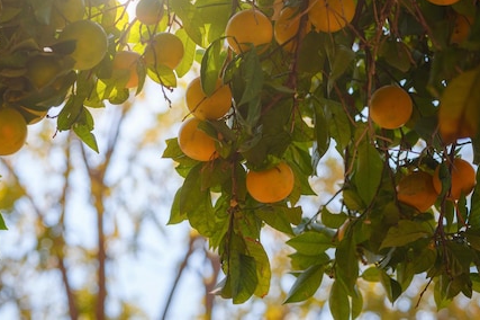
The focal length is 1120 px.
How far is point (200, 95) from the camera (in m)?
1.640
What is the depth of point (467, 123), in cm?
112.8
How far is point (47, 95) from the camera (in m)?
1.354
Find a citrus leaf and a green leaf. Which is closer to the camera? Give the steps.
Citrus leaf: at (461, 106), depth ~ 113.2 cm
Green leaf: at (368, 170), depth ~ 170.1 cm
Comparison: 113.2 < 170.1
Closer: citrus leaf
